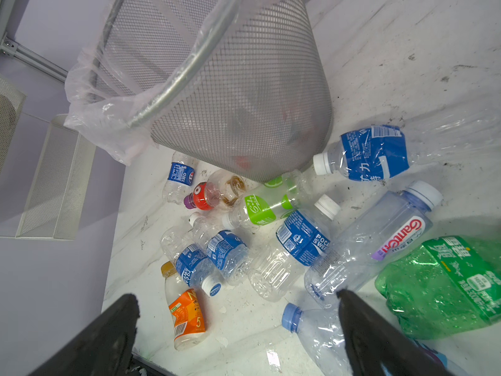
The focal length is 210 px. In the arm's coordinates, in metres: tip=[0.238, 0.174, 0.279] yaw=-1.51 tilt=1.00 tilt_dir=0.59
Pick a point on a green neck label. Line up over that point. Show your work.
Green neck label: at (473, 285)
Where the gripper would land: (343, 277)
Error right in the image: about 0.110 m
Error up in the image: about -0.003 m
Image right, in the arm's axes = (cos(yaw), sin(yaw)) = (cos(-1.51), sin(-1.51)) = (0.061, -0.998)
Image up, in the arm's axes = (-sin(yaw), cos(yaw)) = (0.998, 0.061)
Move = error right * image right + error up * image up = 0.110 * (0.061, -0.998) + (-0.003) * (0.998, 0.061) = (0.004, -0.110) m
Goal = tip + move = (0.238, 0.174) + (0.004, -0.110) = (0.242, 0.064) m
Distance to move = sqrt(0.004^2 + (-0.110)^2) = 0.110 m
Lined up to begin with (within 0.02 m)? 0.110 >= 0.02, so no
